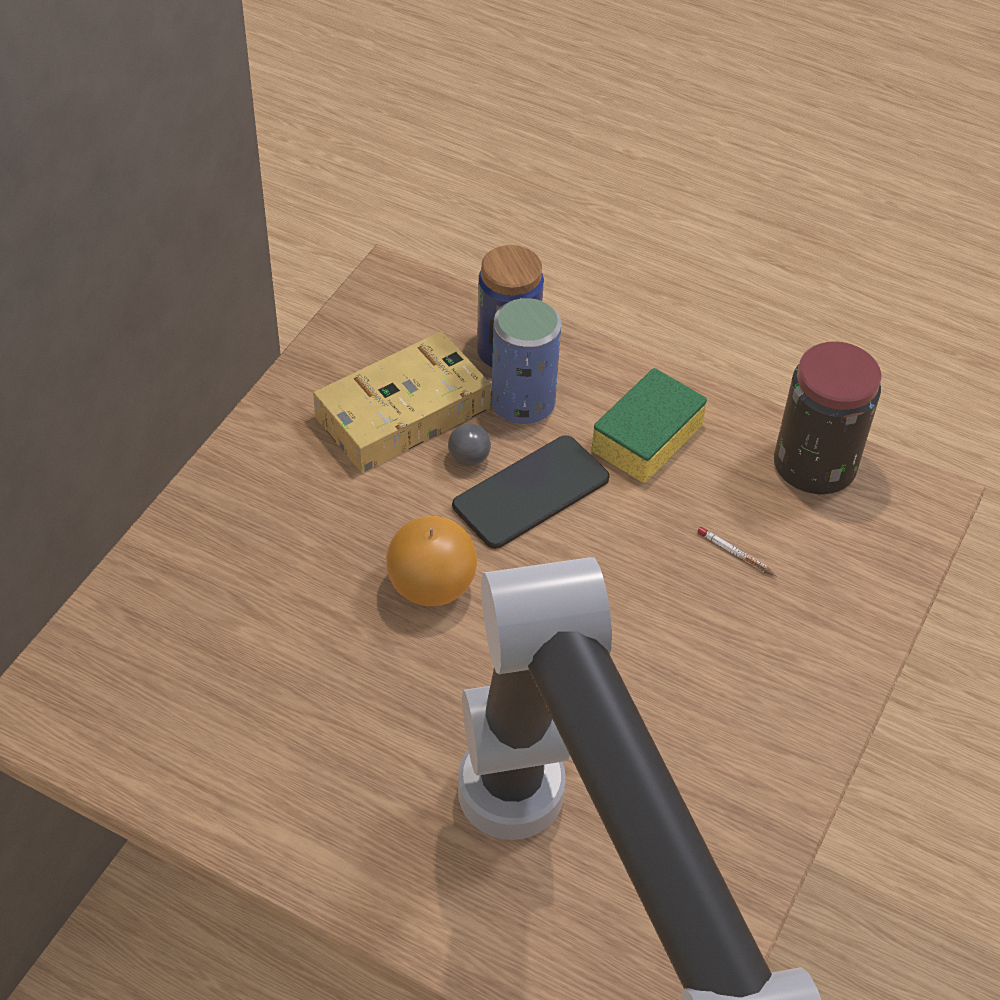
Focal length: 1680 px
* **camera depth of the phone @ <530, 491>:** 165 cm
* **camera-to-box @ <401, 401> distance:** 167 cm
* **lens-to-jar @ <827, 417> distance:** 157 cm
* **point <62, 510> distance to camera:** 181 cm
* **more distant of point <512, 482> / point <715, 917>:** Point <512, 482>
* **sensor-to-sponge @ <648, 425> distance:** 166 cm
